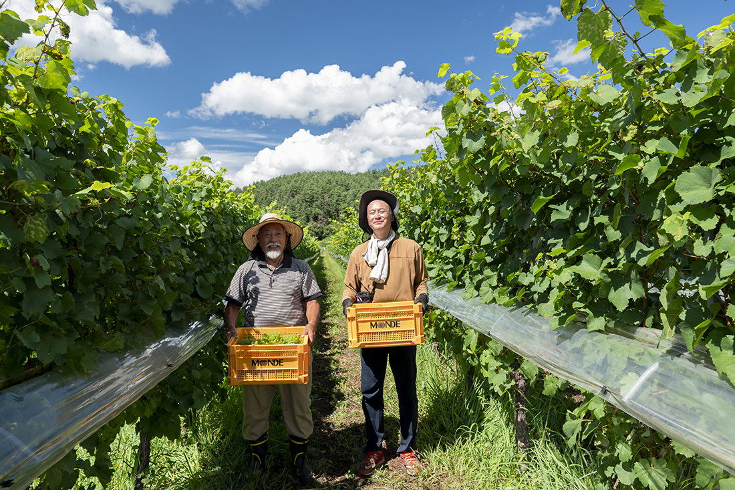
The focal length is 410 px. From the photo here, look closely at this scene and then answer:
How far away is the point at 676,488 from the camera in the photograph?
191 cm

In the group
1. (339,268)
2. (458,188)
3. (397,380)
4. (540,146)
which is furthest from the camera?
(339,268)

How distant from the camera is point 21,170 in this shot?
1456 millimetres

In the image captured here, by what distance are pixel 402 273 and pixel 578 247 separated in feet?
4.32

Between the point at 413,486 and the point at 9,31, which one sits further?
the point at 413,486

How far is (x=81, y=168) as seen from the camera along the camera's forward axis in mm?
1996

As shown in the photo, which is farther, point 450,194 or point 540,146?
point 450,194

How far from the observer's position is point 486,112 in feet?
7.91

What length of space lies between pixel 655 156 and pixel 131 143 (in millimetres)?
2859

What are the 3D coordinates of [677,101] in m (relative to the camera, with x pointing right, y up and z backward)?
(1.09, 0.51, -1.46)

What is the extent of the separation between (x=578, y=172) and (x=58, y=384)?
101 inches

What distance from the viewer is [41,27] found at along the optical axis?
158cm

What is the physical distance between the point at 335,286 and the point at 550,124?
13.2 metres

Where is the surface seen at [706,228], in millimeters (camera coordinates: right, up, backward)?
(1143, 54, -1395)

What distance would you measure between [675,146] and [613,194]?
35 centimetres

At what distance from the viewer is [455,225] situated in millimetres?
3863

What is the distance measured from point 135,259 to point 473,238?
7.78 feet

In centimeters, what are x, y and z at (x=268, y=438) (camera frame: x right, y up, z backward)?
(-80, -155, -332)

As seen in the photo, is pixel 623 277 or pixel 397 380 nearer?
pixel 623 277

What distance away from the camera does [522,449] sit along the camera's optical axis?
3.02 m

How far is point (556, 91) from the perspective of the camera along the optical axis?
6.79 ft

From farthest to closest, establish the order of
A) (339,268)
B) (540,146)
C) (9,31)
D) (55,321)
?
1. (339,268)
2. (540,146)
3. (55,321)
4. (9,31)

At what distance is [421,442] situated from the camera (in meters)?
3.50
